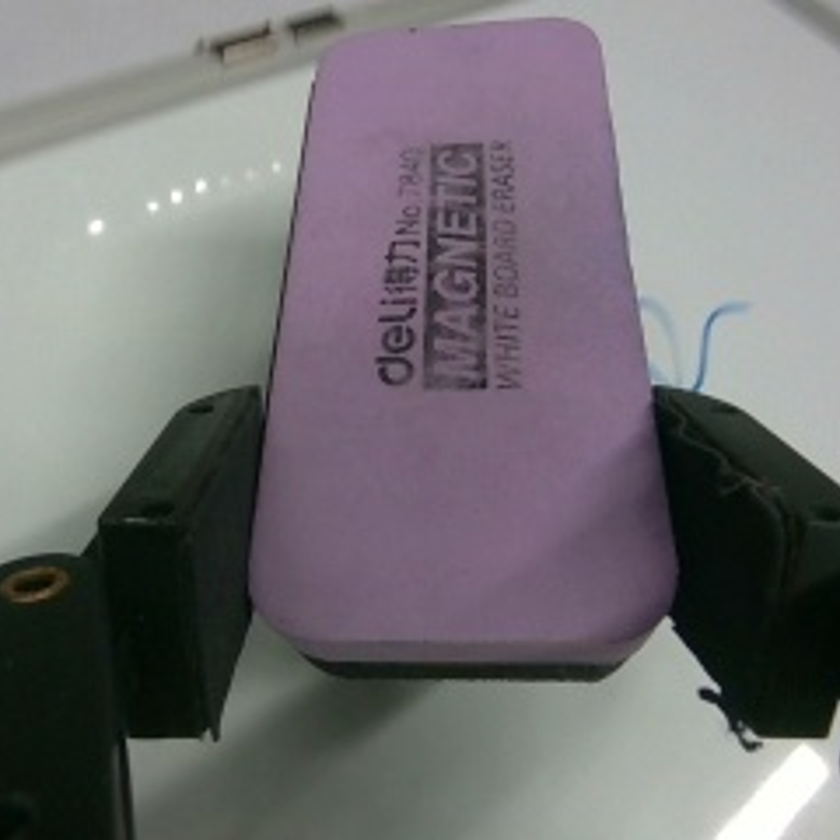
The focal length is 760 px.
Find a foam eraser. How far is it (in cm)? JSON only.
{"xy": [467, 547], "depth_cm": 8.9}
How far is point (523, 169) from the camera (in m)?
0.12
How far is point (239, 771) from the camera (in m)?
0.13
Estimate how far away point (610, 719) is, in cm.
14.2
